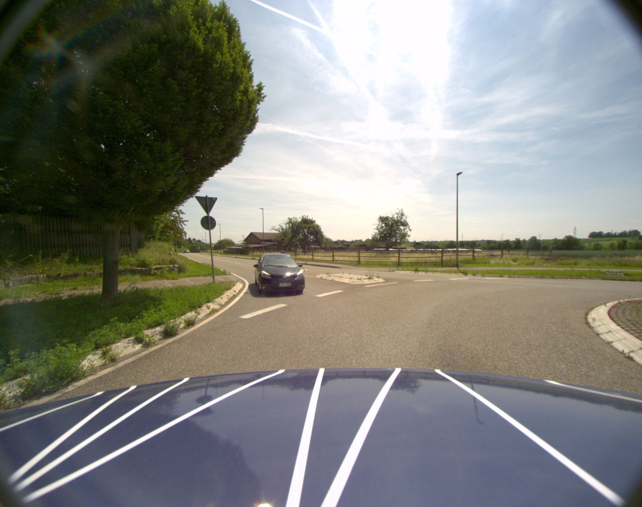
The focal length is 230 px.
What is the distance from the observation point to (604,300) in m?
8.28

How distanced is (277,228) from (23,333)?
174 feet

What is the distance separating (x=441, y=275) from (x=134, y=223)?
16924 millimetres

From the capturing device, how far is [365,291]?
9.68 m

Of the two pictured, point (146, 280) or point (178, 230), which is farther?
point (178, 230)

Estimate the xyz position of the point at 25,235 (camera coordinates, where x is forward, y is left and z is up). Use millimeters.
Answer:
(10096, 13282, 914)

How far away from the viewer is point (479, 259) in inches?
865

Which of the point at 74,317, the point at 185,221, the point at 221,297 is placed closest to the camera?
the point at 74,317

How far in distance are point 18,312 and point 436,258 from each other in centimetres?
2601

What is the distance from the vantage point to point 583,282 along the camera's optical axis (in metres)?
13.8

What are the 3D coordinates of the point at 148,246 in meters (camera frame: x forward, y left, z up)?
(16.19, 12.47, 0.69)

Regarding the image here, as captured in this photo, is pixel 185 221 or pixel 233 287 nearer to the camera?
pixel 233 287

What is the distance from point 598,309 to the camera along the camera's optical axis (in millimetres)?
6865

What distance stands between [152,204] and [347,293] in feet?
22.9

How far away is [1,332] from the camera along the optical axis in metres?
4.00

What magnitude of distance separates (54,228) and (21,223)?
0.94 meters

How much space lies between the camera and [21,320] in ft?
16.0

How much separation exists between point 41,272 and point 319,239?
124 ft

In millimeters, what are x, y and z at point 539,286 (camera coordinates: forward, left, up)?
(11905, -11476, -1603)

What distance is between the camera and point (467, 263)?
21.4 m

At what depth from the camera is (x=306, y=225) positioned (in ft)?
149

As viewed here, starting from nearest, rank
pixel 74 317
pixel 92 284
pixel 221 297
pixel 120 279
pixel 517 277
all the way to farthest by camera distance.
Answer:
1. pixel 74 317
2. pixel 221 297
3. pixel 92 284
4. pixel 120 279
5. pixel 517 277

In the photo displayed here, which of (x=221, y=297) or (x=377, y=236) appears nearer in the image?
(x=221, y=297)
